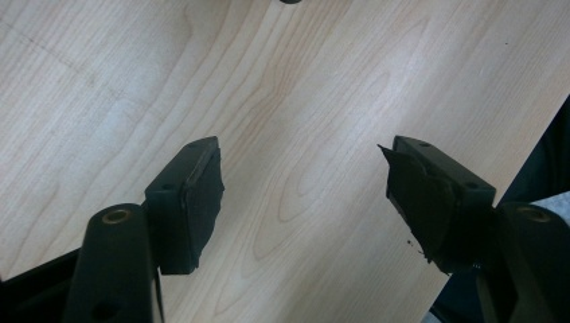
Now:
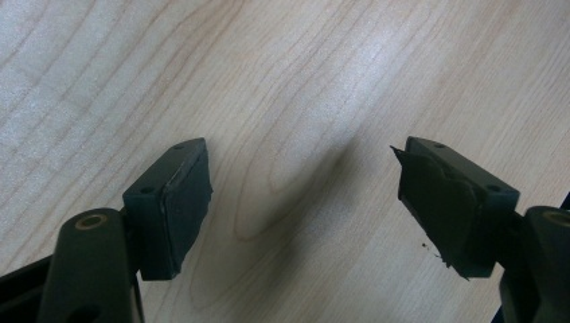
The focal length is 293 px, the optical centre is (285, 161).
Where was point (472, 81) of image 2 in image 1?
[422, 130]
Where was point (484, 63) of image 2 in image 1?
[430, 120]
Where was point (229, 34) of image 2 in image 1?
[277, 111]
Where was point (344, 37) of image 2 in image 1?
[340, 109]
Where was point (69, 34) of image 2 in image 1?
[201, 116]
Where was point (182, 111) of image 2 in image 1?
[252, 151]
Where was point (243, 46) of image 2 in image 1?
[284, 117]
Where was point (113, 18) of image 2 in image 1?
[221, 107]
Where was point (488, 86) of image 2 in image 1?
[433, 133]
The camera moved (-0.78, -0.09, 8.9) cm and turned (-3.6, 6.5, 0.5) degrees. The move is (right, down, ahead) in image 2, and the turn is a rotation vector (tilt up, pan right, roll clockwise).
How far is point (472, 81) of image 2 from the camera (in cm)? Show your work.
Match in image 1: (422, 130)
Lens distortion: small
Without the rotation = (422, 130) rotated by (3.6, -6.5, -0.5) degrees = (384, 112)
Shift in x = 384 - 472 = -88 px
Pixels from centre = 384 - 285 = 99 px
Depth = (focal length * move right - pixels from centre * move ahead) / shift = (293 * (-0.78) - 99 * 8.9) / (-88) = (-228.54 - 881.1) / (-88) = -1109.64 / (-88) = 12.6 cm
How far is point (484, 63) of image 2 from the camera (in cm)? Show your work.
Match in image 1: (430, 120)
Lens distortion: small
Without the rotation = (430, 120) rotated by (3.6, -6.5, -0.5) degrees = (392, 102)
Shift in x = 392 - 484 = -92 px
Pixels from centre = 392 - 285 = 107 px
Depth = (focal length * move right - pixels from centre * move ahead) / shift = (293 * (-0.78) - 107 * 8.9) / (-92) = (-228.54 - 952.3) / (-92) = -1180.84 / (-92) = 12.8 cm
